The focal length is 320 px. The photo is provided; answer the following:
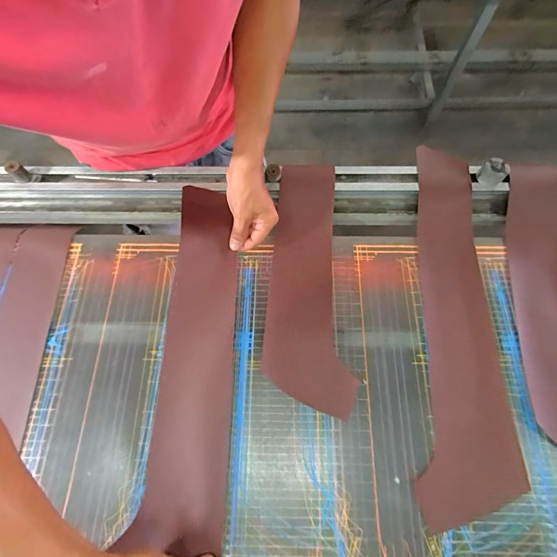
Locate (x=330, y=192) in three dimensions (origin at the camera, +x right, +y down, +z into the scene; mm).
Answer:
(87, -143, 541)

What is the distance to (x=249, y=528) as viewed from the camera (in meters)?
0.39

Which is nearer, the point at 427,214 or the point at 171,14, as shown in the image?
the point at 171,14

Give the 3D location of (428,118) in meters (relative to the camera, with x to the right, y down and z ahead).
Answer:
(0.660, -0.706, 1.426)

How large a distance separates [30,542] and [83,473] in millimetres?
171

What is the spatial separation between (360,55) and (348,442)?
162.1 cm

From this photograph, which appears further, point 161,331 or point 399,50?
point 399,50

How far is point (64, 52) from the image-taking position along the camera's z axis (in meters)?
0.22

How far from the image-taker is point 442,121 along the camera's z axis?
137.8 centimetres

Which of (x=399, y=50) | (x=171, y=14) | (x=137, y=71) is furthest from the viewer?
(x=399, y=50)

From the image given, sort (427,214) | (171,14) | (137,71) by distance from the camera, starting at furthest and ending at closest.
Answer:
(427,214) → (137,71) → (171,14)

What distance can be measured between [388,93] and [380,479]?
5.589 feet

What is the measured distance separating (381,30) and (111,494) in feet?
7.09

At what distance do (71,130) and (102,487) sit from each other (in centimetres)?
41.8

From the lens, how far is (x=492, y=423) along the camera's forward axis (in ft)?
1.39

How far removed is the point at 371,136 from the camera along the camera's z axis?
1460 mm

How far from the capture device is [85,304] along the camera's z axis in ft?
1.64

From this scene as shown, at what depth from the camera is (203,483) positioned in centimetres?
37.9

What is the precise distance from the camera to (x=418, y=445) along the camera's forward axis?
0.42 metres

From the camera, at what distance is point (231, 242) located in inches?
19.00

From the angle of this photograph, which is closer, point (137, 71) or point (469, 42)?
point (137, 71)

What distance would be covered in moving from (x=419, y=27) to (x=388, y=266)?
5.543 feet

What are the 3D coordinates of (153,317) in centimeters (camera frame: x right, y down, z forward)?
(-19.0, 5.9, 49.1)
